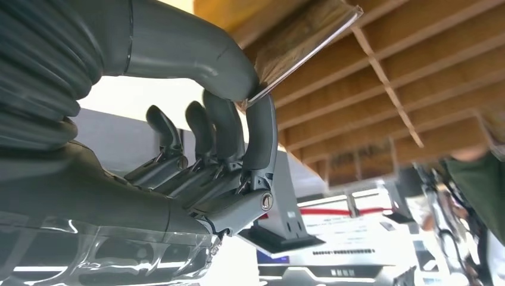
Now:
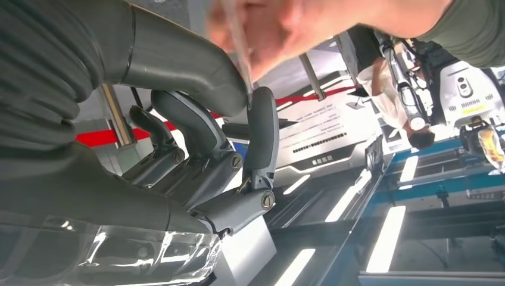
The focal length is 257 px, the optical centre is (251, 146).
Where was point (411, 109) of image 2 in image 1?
[452, 262]
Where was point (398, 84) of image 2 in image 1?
[439, 229]
